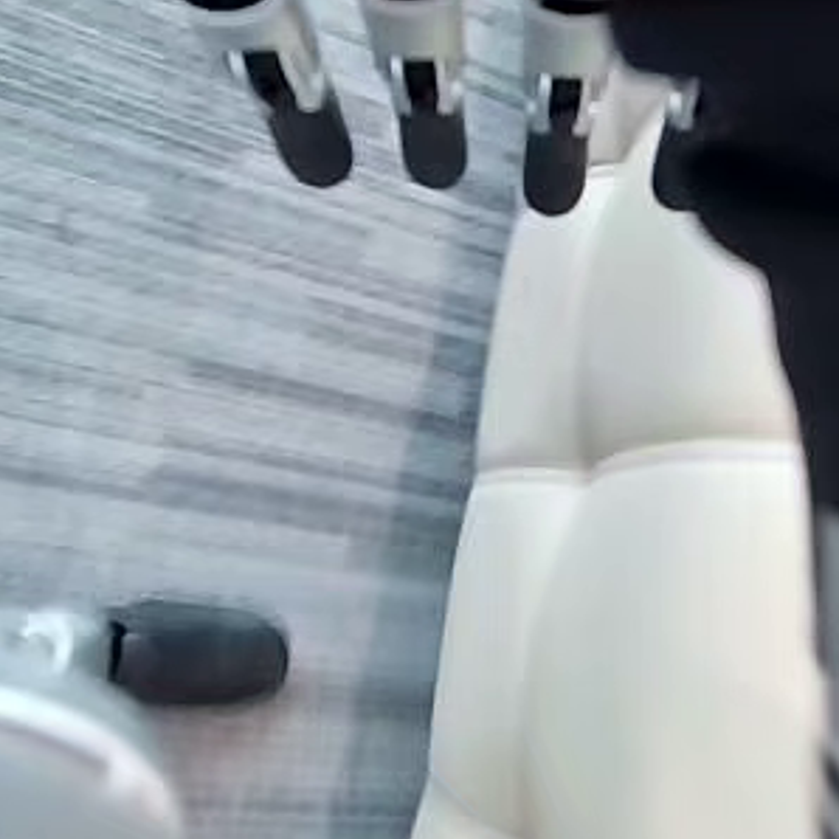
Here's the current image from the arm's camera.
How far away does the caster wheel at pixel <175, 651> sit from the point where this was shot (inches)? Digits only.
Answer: 18.9
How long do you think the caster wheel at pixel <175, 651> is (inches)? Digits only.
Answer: 3.9
